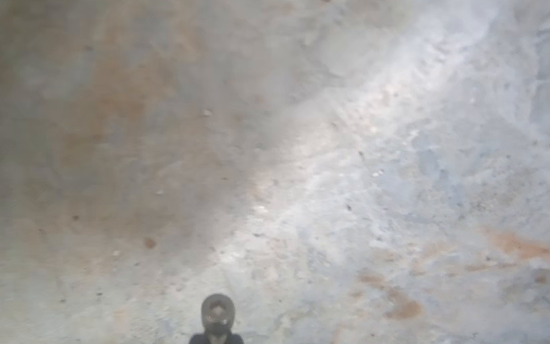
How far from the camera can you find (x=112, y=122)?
0.091m

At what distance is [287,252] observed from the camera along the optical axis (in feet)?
0.393

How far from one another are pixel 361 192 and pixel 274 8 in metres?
0.058

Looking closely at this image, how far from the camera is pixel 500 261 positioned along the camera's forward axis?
0.133 meters

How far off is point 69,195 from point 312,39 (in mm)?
82

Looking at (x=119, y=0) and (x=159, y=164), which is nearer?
(x=119, y=0)

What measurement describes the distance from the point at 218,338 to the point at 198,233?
2.9 cm

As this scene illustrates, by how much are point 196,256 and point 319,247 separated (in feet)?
0.132

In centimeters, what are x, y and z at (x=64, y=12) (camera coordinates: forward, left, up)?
(7.6, 5.2, 3.6)

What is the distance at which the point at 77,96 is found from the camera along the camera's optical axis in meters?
0.086

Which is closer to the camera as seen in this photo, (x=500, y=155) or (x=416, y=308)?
(x=500, y=155)

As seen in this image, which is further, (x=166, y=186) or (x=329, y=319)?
(x=329, y=319)

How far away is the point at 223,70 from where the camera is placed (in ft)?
0.292

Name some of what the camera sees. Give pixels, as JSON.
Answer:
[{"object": "screw", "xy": [219, 310]}]

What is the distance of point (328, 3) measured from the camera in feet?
0.281

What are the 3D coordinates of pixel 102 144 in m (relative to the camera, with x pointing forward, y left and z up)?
(0.093, 0.049, 0.007)

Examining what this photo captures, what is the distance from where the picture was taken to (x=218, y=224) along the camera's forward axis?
0.111 m

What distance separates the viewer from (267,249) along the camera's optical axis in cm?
11.8
